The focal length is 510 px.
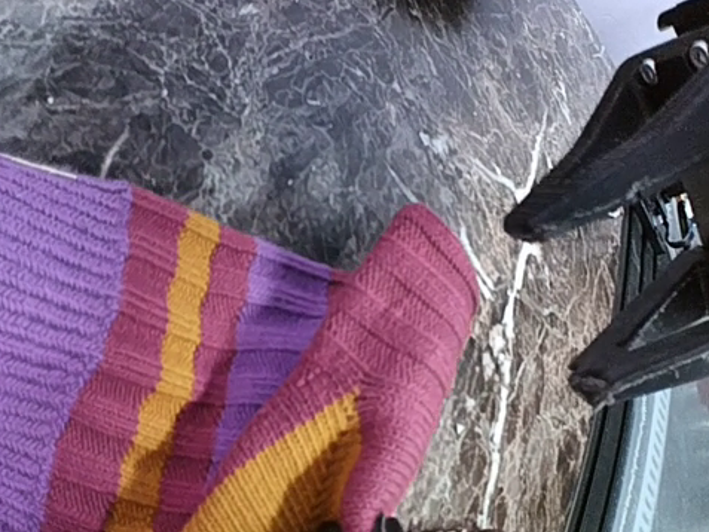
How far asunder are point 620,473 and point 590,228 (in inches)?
6.23

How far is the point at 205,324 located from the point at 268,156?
6.2cm

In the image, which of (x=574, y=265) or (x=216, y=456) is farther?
(x=574, y=265)

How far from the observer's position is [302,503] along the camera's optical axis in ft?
0.277

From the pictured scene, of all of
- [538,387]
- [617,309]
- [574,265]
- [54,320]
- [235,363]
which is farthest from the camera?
[617,309]

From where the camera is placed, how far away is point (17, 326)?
0.260 ft

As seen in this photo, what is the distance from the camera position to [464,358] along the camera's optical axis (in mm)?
187

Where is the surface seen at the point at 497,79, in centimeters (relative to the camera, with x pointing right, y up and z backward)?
(8.2, 10.7, -27.3)

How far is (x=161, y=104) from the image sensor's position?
0.128 metres

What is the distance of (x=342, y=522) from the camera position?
82 mm

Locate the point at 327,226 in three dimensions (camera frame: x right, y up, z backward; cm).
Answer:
(-0.8, 1.2, -15.8)

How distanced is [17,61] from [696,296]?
0.194m

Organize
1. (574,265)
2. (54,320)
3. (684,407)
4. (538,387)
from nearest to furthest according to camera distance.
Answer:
(54,320) < (538,387) < (574,265) < (684,407)

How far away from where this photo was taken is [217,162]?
0.447 feet

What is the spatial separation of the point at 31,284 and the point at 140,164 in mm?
49

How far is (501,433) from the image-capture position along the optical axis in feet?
0.632

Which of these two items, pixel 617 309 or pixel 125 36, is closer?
pixel 125 36

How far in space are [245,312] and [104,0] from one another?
10.0 centimetres

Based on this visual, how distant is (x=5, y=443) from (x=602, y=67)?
584mm

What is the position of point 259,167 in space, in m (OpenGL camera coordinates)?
(-0.028, 0.029, -0.145)

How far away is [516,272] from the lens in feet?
0.749

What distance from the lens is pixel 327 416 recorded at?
0.303 feet

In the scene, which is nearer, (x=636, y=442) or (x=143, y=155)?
(x=143, y=155)
